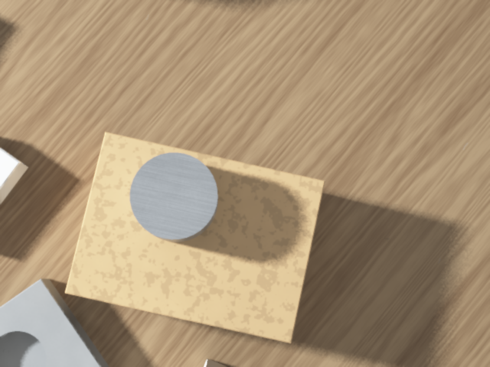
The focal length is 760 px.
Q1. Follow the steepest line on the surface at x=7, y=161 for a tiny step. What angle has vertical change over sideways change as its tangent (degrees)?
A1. 1°

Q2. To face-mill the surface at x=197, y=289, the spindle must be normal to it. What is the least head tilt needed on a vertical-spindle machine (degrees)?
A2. 0°

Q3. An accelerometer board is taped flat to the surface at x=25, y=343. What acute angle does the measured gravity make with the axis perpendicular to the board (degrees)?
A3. 0°

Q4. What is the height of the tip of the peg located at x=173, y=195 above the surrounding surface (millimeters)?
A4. 22 mm

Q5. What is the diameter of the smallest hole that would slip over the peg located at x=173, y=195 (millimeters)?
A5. 39 mm

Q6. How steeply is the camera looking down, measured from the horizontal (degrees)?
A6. 83°

